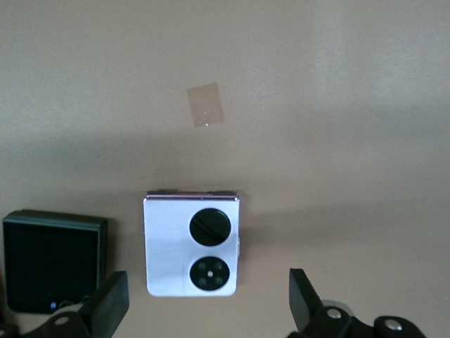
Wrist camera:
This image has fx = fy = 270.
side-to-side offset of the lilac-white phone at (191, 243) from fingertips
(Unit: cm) left by 2 centimetres
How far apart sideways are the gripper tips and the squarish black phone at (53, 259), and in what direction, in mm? left by 127 millimetres
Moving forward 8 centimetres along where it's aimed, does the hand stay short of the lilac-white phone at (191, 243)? no
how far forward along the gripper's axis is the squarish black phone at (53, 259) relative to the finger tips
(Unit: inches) 2 inches
